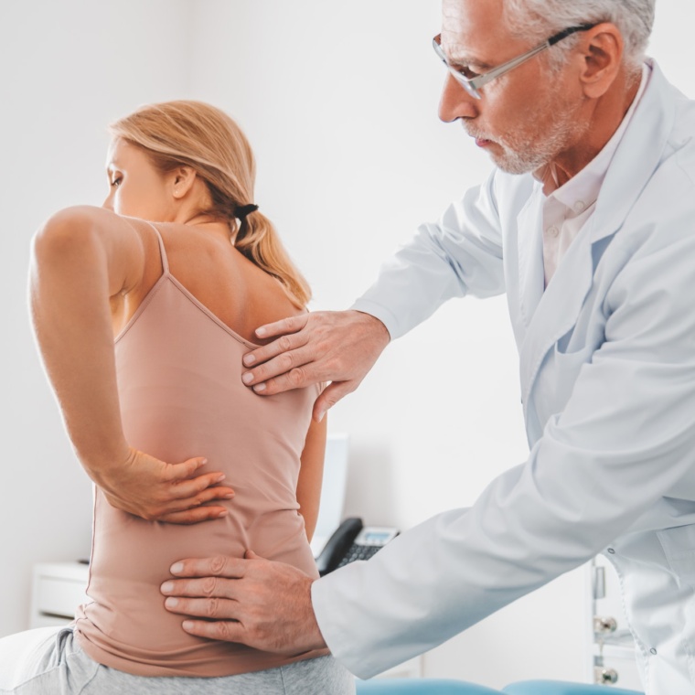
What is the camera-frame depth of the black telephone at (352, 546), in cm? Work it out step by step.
Edges: (321, 576), (380, 527)
Actual size across the line of sight ≈ 22.7 cm
Size in pixels = √((380 − 321)² + (576 − 527)²) = 77 px
Focal length ≈ 860 px
Distance = focal length × actual size / size in pixels = 860 × 22.7 / 77 = 253.5 cm
